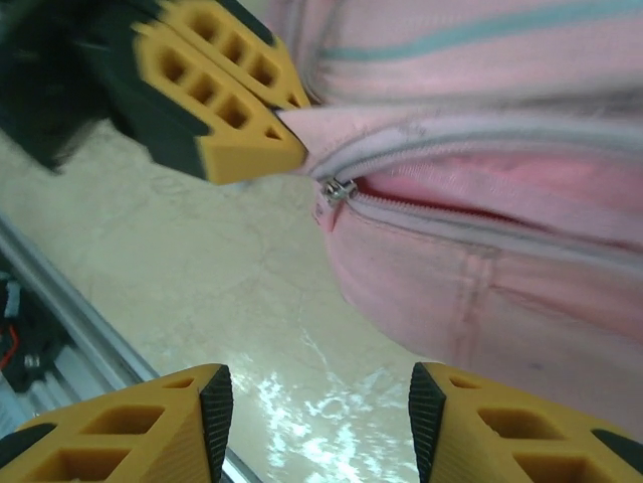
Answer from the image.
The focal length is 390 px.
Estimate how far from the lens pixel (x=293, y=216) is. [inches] 12.8 in.
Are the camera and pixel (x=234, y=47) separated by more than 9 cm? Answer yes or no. Yes.
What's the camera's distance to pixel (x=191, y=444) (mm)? 69 mm.
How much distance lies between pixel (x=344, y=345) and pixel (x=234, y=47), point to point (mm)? 210 mm.
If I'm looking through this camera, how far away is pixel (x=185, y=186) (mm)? 376 mm.
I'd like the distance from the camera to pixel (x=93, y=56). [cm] 11.5 cm.
